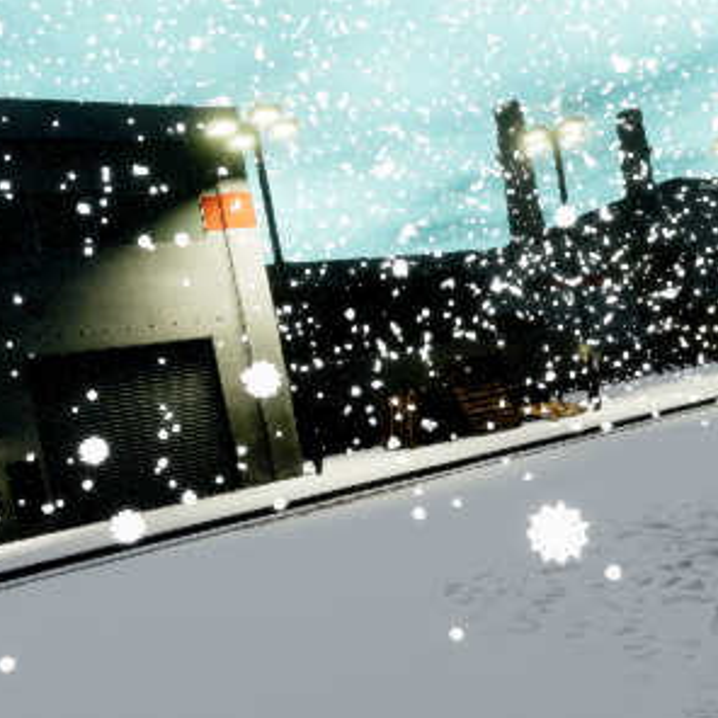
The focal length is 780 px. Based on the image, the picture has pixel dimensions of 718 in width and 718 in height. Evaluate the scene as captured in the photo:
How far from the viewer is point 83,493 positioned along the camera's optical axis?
828 inches

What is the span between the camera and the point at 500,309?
2221 inches

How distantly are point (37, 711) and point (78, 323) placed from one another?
16173 mm

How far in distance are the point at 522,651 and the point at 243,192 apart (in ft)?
66.2

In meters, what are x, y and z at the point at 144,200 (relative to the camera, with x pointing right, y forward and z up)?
(-5.89, 22.86, 4.22)

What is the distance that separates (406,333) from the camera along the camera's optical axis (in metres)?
39.6

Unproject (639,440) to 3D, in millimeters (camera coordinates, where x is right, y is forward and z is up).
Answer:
(6721, 18028, -2008)

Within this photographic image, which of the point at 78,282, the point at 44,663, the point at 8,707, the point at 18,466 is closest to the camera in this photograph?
the point at 8,707

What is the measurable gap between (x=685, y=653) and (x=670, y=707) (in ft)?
2.73

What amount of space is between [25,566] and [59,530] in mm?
6570

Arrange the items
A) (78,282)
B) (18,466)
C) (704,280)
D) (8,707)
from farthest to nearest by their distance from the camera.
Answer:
(704,280)
(78,282)
(18,466)
(8,707)

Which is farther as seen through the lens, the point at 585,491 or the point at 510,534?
the point at 585,491

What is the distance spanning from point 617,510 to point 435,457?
10.6 metres

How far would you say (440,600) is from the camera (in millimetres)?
7368

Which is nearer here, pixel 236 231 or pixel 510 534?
pixel 510 534

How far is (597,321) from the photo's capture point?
6088cm

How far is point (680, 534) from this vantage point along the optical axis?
8150mm

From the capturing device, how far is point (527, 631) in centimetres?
594

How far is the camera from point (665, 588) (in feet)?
21.0

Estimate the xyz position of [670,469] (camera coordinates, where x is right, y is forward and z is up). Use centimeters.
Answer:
(535, 1281, -193)

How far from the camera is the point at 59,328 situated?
2115cm

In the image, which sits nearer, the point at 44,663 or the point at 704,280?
the point at 44,663

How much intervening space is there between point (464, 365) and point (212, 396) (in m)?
8.58
